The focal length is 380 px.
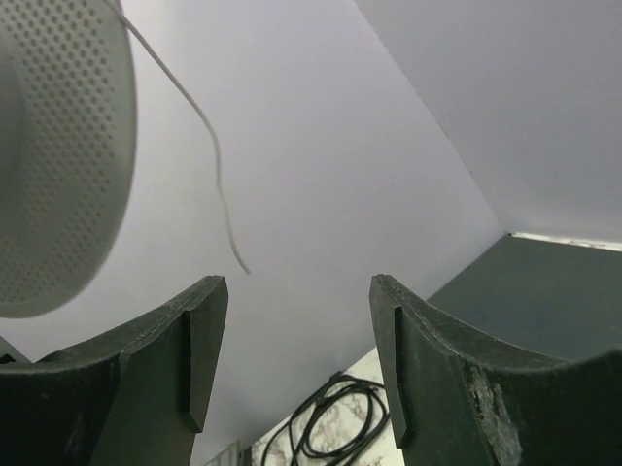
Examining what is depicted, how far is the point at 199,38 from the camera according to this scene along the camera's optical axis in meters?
0.705

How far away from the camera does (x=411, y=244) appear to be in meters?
0.821

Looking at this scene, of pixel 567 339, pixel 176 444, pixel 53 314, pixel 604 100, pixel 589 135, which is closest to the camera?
pixel 176 444

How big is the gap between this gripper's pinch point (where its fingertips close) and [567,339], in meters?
0.435

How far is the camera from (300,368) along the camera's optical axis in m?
0.801

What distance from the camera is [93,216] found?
141mm

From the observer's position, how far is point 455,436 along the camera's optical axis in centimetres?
6.7

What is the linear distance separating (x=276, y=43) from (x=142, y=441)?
0.776 m

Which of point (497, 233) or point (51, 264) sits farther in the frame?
point (497, 233)

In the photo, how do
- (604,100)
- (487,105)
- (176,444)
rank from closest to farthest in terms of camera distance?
(176,444)
(604,100)
(487,105)

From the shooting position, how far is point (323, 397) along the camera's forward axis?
0.730 metres

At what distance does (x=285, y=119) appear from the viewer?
75.1 cm

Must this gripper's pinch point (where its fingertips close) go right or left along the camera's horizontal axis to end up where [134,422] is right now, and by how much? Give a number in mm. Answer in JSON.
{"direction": "left", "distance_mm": 29}

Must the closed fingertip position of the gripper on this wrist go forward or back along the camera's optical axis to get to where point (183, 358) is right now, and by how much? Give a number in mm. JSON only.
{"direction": "back", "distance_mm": 48}

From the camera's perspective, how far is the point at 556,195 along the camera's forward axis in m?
0.653

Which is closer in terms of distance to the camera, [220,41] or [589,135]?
[589,135]

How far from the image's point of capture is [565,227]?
68.6cm

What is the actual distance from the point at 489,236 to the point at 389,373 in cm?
81.9

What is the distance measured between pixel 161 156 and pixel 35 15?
2.070 feet

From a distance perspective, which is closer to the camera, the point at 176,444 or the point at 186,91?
the point at 176,444

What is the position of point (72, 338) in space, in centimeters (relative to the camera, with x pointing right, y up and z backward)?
(-45.9, -19.7, -71.9)

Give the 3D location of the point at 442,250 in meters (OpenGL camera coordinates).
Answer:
(0.283, -0.035, -0.835)

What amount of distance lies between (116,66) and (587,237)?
75.7 cm

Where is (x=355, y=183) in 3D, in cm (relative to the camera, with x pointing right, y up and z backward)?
(8.6, 10.5, -78.8)

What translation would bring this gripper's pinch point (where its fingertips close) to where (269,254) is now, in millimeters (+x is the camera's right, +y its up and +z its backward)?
(-82, -20, -620)

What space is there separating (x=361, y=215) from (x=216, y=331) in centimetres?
67.9

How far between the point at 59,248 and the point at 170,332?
0.091 metres
